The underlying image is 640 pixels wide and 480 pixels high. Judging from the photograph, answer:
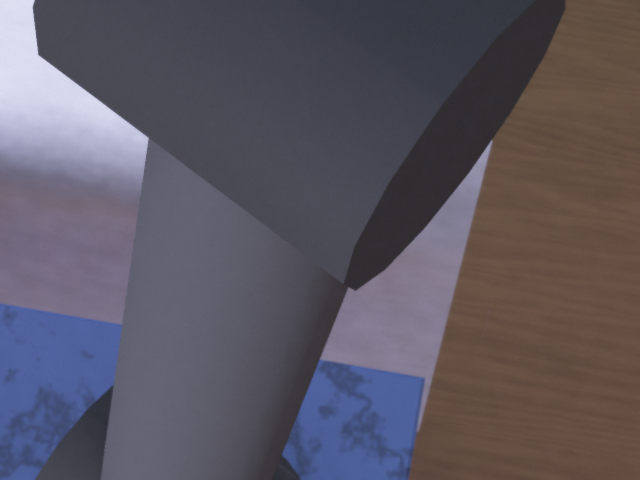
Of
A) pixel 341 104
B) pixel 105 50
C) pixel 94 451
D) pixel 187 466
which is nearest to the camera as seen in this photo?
pixel 341 104

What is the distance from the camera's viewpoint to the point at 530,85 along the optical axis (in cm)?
152.8

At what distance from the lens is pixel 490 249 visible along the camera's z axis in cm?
147.4

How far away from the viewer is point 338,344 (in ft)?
3.648

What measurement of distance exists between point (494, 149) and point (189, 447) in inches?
40.93

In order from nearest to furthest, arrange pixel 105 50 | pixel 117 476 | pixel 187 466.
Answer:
pixel 105 50, pixel 187 466, pixel 117 476

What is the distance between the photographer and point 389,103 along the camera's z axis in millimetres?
318

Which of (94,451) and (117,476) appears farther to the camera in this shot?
(94,451)

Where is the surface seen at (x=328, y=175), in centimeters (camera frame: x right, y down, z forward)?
(0.2, -1.5, 32.8)

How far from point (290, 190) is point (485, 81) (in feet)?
0.177

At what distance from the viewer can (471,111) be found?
350 mm

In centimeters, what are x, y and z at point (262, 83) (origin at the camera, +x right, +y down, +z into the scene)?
(-1.3, -3.6, 32.7)

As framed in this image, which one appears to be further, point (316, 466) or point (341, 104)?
point (316, 466)

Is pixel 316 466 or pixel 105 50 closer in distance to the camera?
pixel 105 50

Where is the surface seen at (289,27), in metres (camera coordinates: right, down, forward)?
(-0.007, -0.049, 0.324)

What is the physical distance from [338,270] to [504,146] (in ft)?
3.875

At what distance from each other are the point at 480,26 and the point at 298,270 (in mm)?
112

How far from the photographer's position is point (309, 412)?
2.671 ft

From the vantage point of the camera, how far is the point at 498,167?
59.09 inches

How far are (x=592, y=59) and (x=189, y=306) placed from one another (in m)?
1.175

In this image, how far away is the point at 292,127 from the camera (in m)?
0.327

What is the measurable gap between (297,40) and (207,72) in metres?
0.024

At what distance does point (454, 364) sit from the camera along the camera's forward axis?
1.439 meters
